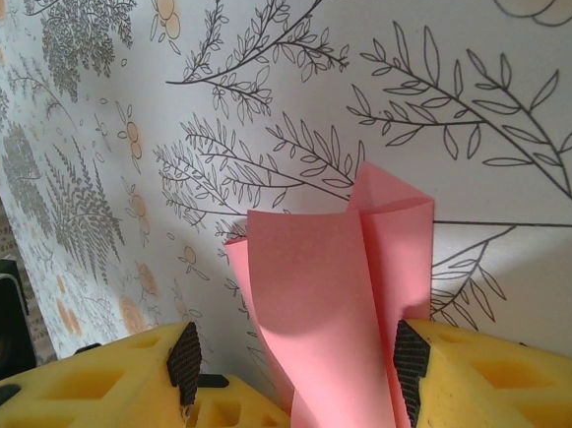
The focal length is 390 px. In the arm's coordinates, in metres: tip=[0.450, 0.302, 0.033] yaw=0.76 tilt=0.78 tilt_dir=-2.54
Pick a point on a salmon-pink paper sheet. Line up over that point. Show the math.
Salmon-pink paper sheet: pixel (328, 282)
Where the gripper would land: (300, 337)
Gap right in the picture ≈ 0.007 m
Gap up in the picture ≈ 0.017 m
Picture right, in the arm's axes = (cos(yaw), sin(yaw)) = (cos(0.76), sin(0.76)) = (0.725, 0.689)
Picture up, in the arm's axes = (-sin(yaw), cos(yaw)) = (-0.689, 0.725)
Move = gap right * picture right + gap up * picture up = 0.007 * (0.725, 0.689) + 0.017 * (-0.689, 0.725) = (-0.007, 0.017) m
Target = tip + move = (0.450, 0.302) + (-0.007, 0.017) = (0.443, 0.319) m
Distance to move = sqrt((-0.007)^2 + 0.017^2) = 0.018 m
Lined up before moving (within 0.02 m)? 0.018 < 0.02, so yes
